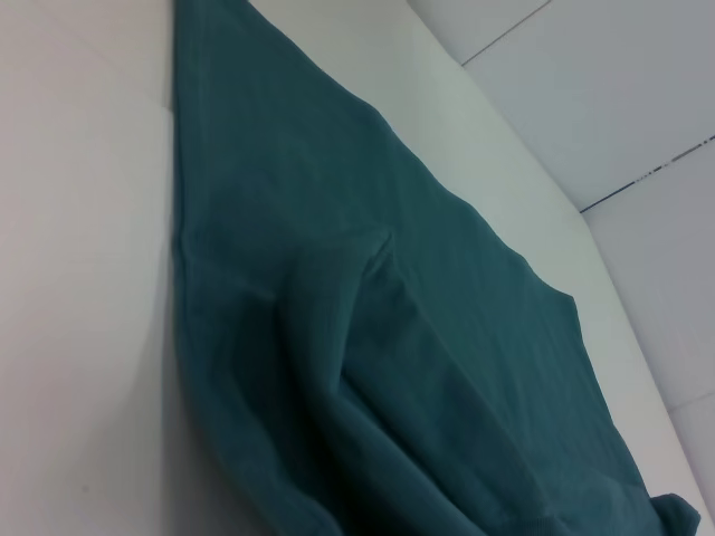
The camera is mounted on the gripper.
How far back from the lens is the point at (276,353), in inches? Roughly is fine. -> Roughly 11 inches
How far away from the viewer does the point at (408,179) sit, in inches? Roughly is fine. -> Roughly 20 inches
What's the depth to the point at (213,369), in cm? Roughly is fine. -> Roughly 25 centimeters
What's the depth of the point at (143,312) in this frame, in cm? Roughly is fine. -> Roughly 24 centimeters
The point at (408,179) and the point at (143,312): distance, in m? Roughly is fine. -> Roughly 0.32 meters
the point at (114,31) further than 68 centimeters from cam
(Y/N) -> N
